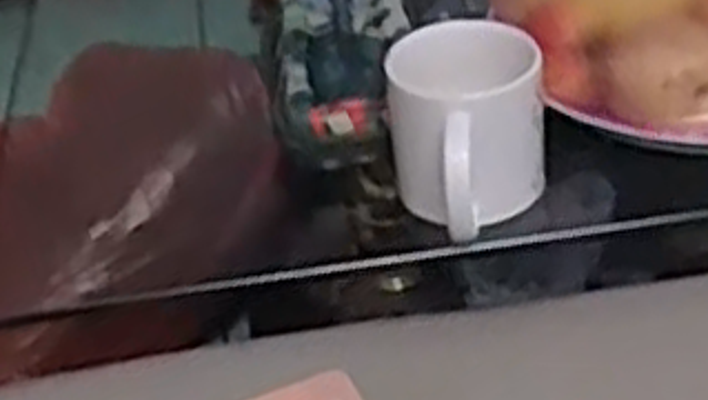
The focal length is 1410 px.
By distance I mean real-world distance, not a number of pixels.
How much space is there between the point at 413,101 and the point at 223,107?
41.8 cm

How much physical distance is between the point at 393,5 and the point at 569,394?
316 millimetres

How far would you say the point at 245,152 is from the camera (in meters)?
1.152

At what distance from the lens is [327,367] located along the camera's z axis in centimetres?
78.8

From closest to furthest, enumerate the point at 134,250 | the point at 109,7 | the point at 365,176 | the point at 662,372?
the point at 662,372 < the point at 365,176 < the point at 134,250 < the point at 109,7

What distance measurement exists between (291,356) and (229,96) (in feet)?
1.325

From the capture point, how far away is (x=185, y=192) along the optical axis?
1.148 m

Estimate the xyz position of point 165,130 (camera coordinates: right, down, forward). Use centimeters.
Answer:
(-15.2, -5.7, 115.5)

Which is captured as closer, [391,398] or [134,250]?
[391,398]

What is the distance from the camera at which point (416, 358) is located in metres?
0.800

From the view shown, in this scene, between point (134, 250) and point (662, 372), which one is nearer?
point (662, 372)

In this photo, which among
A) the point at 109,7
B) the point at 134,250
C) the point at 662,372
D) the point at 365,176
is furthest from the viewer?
the point at 109,7

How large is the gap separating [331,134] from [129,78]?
1.236 ft

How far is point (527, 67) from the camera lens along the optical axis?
0.778 metres

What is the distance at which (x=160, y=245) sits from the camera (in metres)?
1.134

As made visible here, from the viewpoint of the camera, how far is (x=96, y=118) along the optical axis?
1158 millimetres

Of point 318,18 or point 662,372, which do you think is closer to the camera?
point 662,372

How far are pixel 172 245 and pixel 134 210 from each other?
0.134 ft

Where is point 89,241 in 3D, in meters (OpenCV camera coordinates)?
(-0.203, 0.031, 1.111)

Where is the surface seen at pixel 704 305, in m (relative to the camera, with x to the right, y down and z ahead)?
(0.198, 0.060, 0.788)

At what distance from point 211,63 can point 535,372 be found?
523 millimetres

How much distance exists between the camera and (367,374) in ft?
2.584

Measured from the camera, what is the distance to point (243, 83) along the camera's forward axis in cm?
117.7
